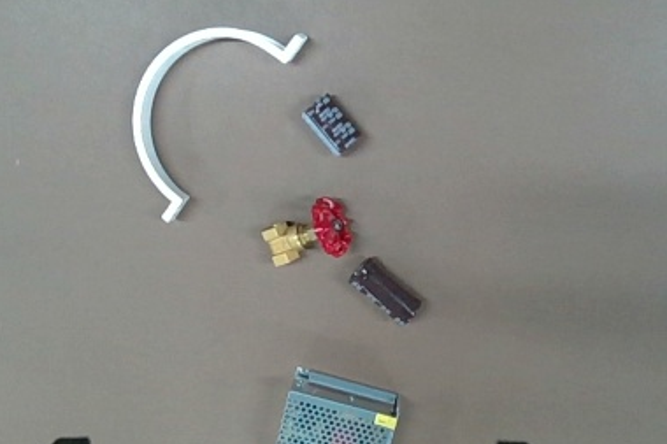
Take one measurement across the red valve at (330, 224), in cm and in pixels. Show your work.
Real span ~ 5.0 cm
Edges: (321, 199), (342, 255)
Span in pixels = sqrt((342 - 321)**2 + (255 - 199)**2) = 60 px
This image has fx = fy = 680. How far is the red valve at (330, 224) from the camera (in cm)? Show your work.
Depth = focal length * real span / span in pixels = 680 * 5.0 / 60 = 56.7 cm
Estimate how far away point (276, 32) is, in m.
0.581
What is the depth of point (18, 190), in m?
0.630
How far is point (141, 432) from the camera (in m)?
0.664
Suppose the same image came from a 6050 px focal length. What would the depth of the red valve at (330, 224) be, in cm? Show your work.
Depth = focal length * real span / span in pixels = 6050 * 5.0 / 60 = 504.2 cm
